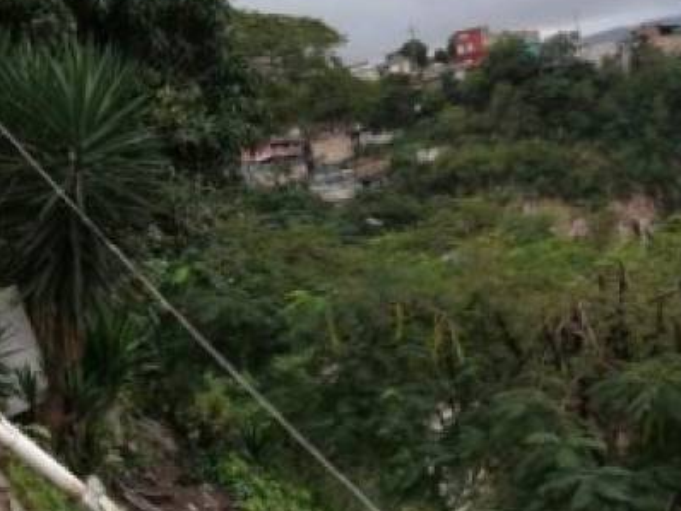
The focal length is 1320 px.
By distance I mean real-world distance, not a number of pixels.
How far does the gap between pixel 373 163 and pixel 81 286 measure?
109 ft

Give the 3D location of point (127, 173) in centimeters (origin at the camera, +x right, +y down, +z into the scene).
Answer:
(-169, -65, 1044)

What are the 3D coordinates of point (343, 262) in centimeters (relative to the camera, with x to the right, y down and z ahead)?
(2, 6, 1179)

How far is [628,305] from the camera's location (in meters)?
9.92

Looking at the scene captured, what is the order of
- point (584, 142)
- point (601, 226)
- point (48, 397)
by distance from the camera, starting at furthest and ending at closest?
point (584, 142)
point (601, 226)
point (48, 397)

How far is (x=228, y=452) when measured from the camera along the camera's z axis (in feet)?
39.4

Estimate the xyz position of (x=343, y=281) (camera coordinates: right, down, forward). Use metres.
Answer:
(0.02, 0.22, 11.20)

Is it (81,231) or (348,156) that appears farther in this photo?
(348,156)

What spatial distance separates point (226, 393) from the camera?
12.1 m

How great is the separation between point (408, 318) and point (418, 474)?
124 cm

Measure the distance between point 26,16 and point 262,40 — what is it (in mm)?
19760

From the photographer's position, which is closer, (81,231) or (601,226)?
(81,231)

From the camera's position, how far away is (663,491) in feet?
29.2

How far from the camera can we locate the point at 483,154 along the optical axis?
38.6 meters

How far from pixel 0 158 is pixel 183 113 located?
344cm

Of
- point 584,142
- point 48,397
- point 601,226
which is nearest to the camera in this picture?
point 48,397

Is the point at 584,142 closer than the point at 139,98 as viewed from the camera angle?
No

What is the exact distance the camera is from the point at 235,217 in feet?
44.9

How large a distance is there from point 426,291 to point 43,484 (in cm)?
372

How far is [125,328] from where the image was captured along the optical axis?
10.5m

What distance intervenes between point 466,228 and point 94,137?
470 centimetres

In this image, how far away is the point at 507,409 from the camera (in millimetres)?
9051

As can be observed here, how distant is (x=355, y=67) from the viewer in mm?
62663
